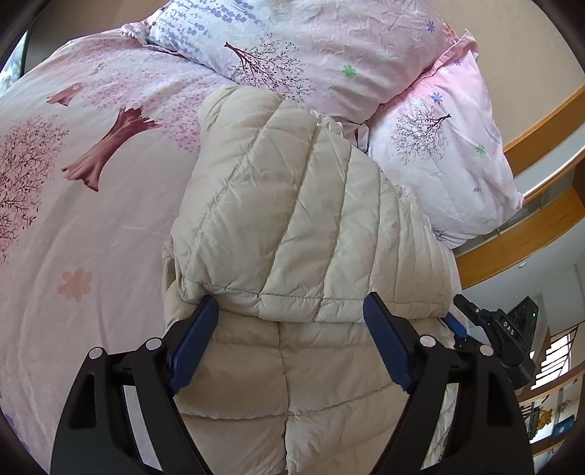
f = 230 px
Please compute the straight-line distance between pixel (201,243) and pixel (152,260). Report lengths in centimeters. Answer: 4 cm
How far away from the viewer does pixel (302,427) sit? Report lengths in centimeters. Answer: 10 cm
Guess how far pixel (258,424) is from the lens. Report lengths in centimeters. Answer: 9 cm
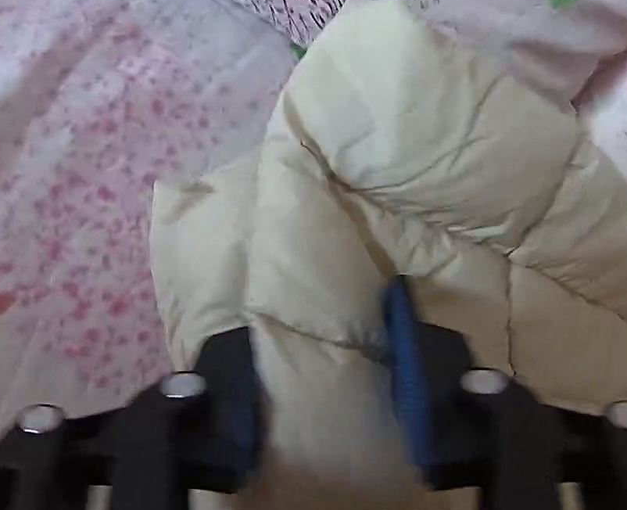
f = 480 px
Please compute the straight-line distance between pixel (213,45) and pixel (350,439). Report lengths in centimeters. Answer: 17 cm
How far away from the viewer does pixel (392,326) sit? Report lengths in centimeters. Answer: 11 cm
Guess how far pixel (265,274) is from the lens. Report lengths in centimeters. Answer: 11 cm
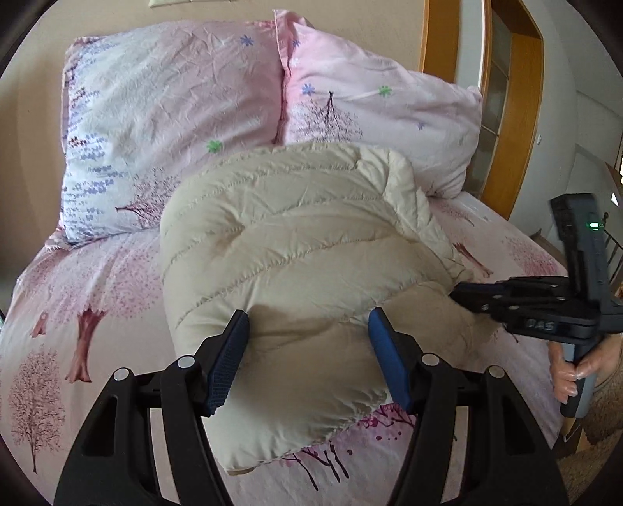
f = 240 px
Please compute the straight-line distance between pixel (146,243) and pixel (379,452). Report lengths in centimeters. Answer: 37 cm
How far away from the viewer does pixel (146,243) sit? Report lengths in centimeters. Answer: 29 cm
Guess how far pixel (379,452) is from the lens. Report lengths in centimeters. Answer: 13 cm
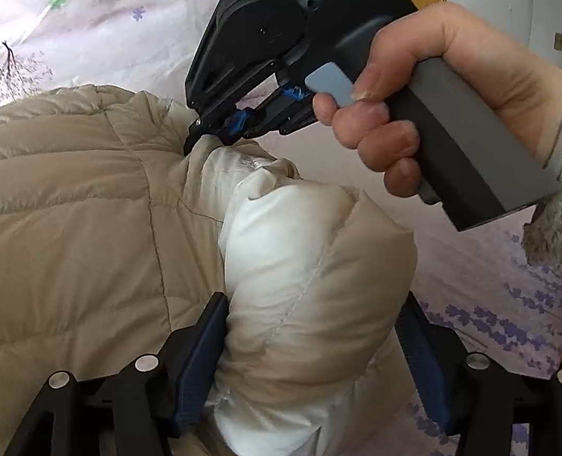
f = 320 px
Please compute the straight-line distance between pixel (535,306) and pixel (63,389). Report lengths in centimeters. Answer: 23 cm
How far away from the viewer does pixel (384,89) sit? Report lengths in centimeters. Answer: 11 cm
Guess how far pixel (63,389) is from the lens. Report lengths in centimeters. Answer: 7 cm
